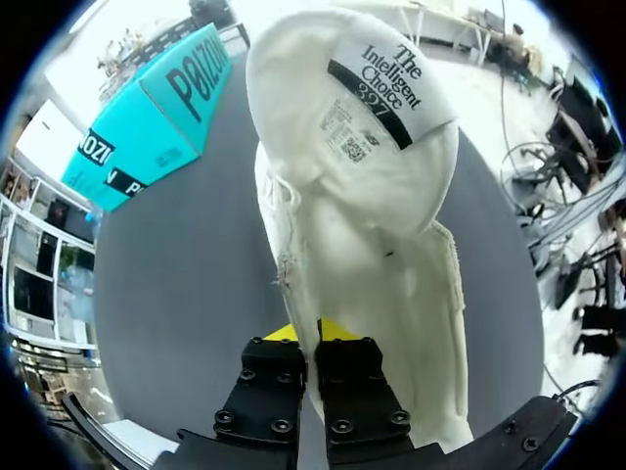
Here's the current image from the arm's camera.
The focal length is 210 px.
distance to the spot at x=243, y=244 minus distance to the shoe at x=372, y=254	39 mm
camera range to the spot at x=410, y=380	123 mm
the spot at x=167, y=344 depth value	173 mm
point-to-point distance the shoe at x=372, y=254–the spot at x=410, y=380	110 mm
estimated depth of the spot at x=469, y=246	158 mm
